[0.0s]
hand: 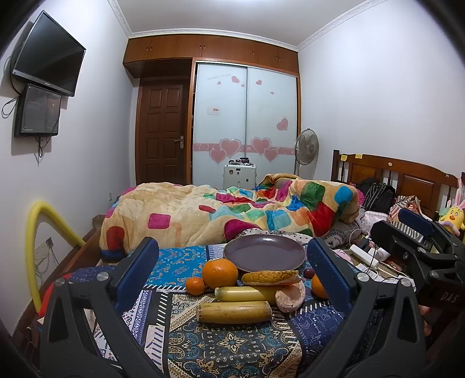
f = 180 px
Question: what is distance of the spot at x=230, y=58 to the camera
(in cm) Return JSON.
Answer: {"answer_cm": 195}

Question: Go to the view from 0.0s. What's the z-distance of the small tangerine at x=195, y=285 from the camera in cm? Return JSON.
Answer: {"answer_cm": 27}

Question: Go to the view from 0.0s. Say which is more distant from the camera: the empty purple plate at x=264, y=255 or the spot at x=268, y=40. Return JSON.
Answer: {"answer": "spot at x=268, y=40"}

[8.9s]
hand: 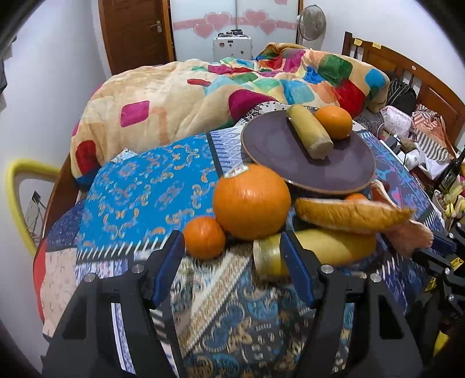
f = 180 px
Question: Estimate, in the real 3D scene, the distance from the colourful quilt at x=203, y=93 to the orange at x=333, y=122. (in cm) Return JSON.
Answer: {"answer_cm": 38}

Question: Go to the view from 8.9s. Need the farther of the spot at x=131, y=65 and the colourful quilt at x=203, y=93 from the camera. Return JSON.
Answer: {"answer": "spot at x=131, y=65"}

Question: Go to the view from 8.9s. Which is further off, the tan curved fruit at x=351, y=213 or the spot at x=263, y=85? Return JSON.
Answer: {"answer": "spot at x=263, y=85"}

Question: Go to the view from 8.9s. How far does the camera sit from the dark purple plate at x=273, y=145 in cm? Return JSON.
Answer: {"answer_cm": 24}

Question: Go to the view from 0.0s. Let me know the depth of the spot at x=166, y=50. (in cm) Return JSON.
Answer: {"answer_cm": 175}

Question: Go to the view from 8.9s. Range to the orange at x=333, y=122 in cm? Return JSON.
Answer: {"answer_cm": 22}

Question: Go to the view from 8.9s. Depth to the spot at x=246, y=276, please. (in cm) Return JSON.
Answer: {"answer_cm": 14}

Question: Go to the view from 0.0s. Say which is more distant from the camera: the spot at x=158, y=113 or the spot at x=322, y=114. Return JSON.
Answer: {"answer": "spot at x=158, y=113"}

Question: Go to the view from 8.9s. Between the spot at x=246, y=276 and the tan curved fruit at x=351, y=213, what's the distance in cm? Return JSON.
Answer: {"answer_cm": 10}

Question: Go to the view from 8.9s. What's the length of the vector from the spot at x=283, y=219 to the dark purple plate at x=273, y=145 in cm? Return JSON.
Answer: {"answer_cm": 13}

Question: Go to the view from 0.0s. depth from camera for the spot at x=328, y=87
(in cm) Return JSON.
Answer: {"answer_cm": 166}

